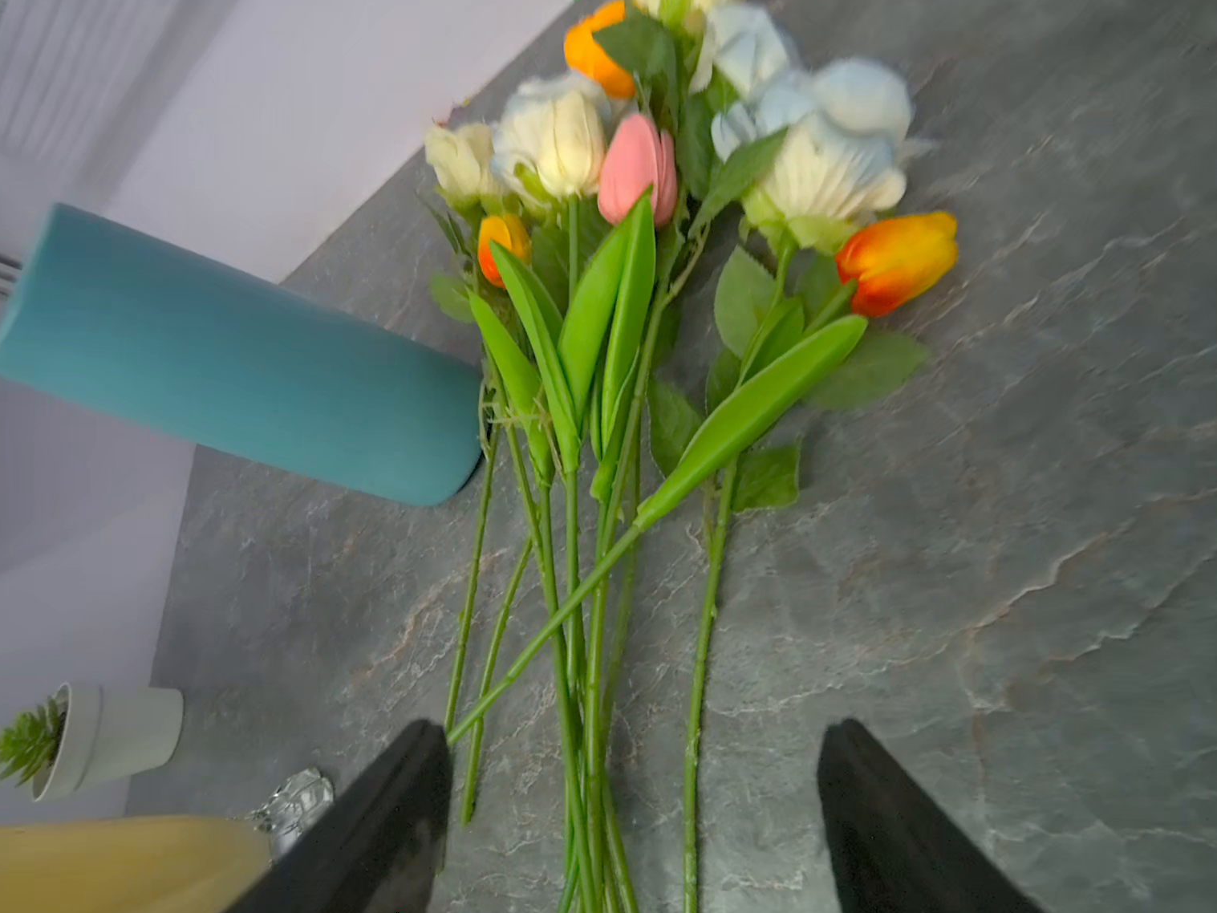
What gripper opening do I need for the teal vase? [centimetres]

Approx. 8.0 centimetres

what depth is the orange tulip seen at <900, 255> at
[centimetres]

Approx. 20.5 centimetres

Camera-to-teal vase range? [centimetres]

Approx. 22.5 centimetres

